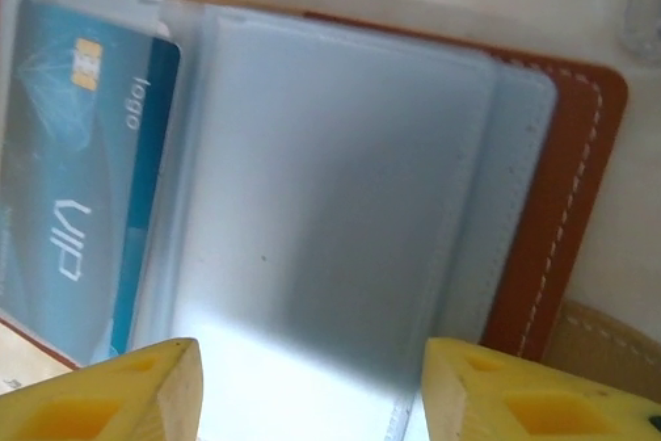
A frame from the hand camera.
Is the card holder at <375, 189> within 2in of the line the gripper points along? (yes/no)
Yes.
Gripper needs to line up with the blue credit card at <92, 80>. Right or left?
Left.
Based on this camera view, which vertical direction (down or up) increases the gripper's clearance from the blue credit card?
Down.
